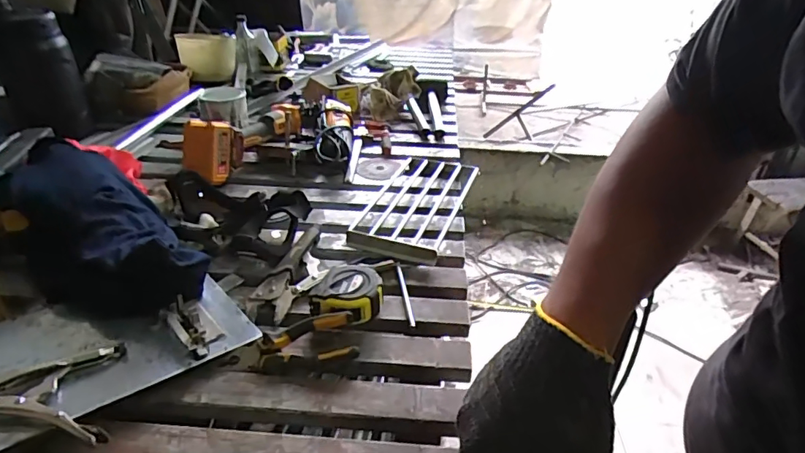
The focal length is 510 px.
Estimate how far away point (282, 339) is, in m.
0.60
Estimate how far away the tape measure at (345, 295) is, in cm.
67.2
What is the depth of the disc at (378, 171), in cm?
106.0
